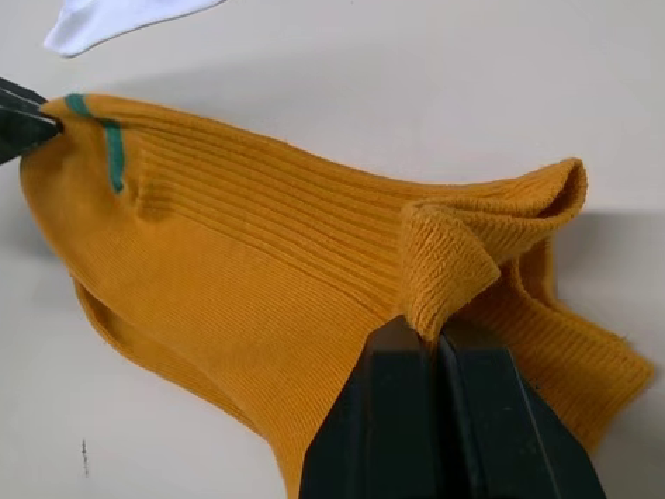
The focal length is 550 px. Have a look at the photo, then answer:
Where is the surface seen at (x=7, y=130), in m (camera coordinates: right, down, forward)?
(-0.115, -0.042, 0.206)

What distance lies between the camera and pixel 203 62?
0.300 m

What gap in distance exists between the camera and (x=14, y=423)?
0.792 ft

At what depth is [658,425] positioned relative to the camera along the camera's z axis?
4.19 inches

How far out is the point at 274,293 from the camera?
0.175 meters

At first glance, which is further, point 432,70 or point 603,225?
point 432,70

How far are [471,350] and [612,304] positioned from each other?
6.5 centimetres

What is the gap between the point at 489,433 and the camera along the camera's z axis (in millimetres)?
61

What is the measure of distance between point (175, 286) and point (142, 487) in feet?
0.224

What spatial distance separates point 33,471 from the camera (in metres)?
0.219

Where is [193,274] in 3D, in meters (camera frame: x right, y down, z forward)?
(-0.049, 0.009, 0.201)

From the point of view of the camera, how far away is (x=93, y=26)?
41.2 cm

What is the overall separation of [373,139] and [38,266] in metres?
0.199

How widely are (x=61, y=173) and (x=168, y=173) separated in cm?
4.9

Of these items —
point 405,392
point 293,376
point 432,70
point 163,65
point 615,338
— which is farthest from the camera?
point 163,65

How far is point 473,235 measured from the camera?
0.315 ft

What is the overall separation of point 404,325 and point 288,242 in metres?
0.097

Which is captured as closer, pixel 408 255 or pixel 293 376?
pixel 408 255

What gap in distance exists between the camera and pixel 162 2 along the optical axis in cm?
36.5

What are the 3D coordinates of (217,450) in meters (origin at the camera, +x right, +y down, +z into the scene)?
(-0.035, 0.061, 0.169)

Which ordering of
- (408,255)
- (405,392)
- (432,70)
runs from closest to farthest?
(405,392) → (408,255) → (432,70)

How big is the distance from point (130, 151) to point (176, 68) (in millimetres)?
120

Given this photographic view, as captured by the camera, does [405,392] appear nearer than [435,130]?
Yes
